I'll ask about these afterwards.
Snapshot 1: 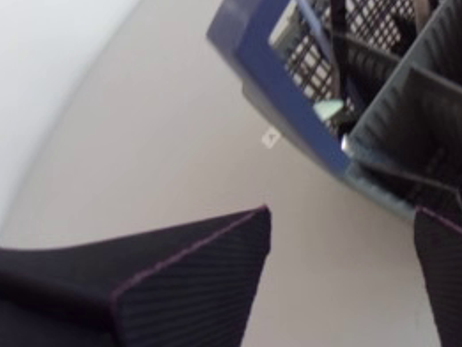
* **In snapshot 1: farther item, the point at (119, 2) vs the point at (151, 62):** the point at (119, 2)
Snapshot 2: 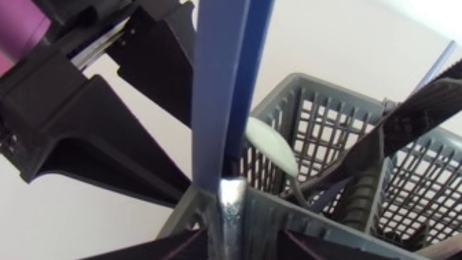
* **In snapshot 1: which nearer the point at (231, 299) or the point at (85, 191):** the point at (231, 299)
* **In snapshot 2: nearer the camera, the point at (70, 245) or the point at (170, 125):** the point at (70, 245)
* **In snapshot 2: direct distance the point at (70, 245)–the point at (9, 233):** 70 mm
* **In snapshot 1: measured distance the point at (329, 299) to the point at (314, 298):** 13 mm
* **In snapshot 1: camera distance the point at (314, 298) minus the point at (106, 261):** 227 mm
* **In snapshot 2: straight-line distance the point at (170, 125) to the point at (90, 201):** 105 mm
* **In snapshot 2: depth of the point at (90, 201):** 238 mm
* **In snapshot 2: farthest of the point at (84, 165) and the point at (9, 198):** the point at (9, 198)
